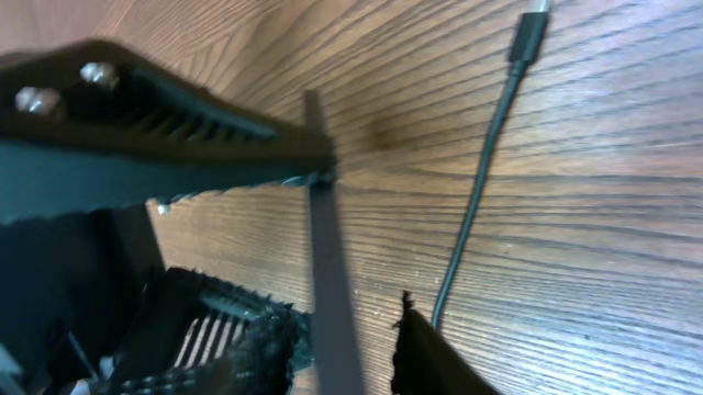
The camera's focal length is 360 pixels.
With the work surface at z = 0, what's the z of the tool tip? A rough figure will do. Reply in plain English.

The drop is 5 inches.

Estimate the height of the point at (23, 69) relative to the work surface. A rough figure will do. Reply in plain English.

It's 6 inches up.

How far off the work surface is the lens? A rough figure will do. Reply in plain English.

It's 7 inches up.

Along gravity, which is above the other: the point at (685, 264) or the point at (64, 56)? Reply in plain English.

The point at (64, 56) is higher.

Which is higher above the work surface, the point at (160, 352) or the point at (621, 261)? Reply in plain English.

It's the point at (160, 352).

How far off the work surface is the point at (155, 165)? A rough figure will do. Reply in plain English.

Its height is 6 inches.

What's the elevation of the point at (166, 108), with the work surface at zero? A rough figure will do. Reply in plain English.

Its height is 5 inches.

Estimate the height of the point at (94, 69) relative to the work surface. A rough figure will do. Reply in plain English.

Its height is 6 inches.

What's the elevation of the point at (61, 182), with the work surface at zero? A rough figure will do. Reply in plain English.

Its height is 6 inches.

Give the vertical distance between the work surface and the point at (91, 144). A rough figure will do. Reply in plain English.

Its height is 6 inches.

